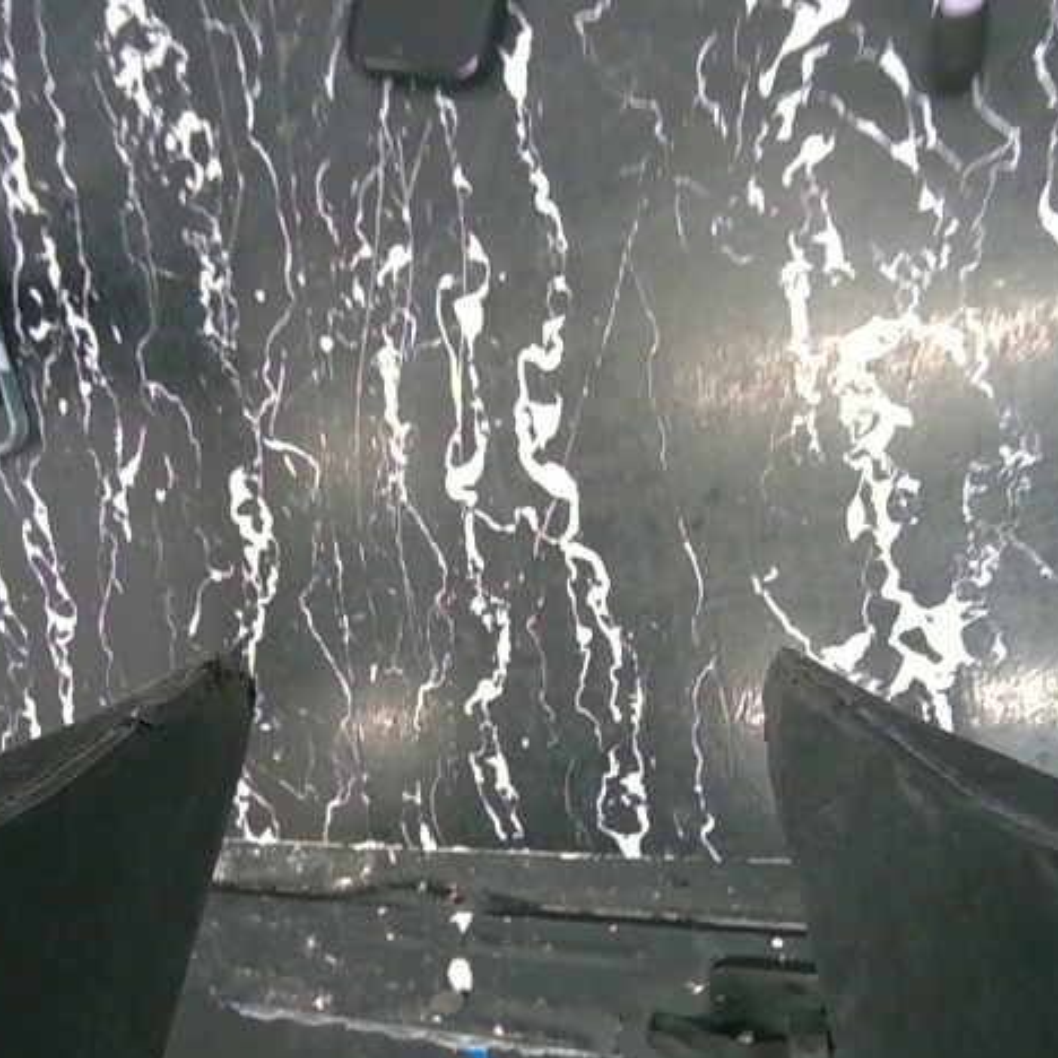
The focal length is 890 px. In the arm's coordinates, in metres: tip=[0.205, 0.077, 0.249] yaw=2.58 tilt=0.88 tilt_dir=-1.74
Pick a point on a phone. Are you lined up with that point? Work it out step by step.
Phone: pixel (437, 44)
Where the gripper would land if lowered vertically: (748, 561)
Gap right in the image ≈ -0.139 m
Gap up in the image ≈ 0.228 m
Image right, in the arm's axes = (cos(yaw), sin(yaw)) = (cos(2.58), sin(2.58)) = (-0.846, 0.533)
Image up, in the arm's axes = (-sin(yaw), cos(yaw)) = (-0.533, -0.846)
Move = gap right × image right + gap up × image up = -0.139 × (-0.846, 0.533) + 0.228 × (-0.533, -0.846) = (-0.004, -0.267) m
Goal = tip + move = (0.205, 0.077) + (-0.004, -0.267) = (0.201, -0.190) m
Length of the move = √((-0.004)² + (-0.267)²) = 0.267 m
Lined up (within 0.02 m)? 0.267 ≥ 0.02, so no
